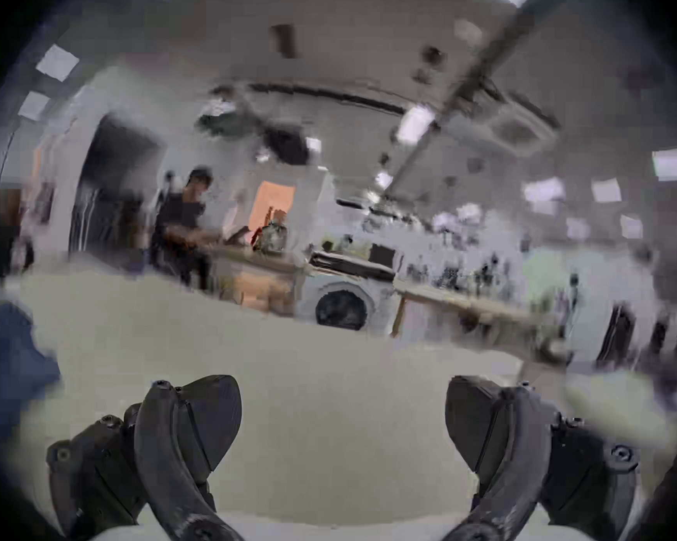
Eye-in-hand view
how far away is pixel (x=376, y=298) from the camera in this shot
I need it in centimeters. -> about 144.8cm
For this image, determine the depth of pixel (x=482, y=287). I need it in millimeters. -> about 3704mm
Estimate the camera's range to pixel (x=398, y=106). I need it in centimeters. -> about 322.0cm
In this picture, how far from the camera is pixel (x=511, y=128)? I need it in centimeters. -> about 220.6cm
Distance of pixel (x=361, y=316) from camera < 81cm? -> no
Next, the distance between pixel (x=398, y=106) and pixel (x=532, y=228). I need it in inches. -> about 233.9in
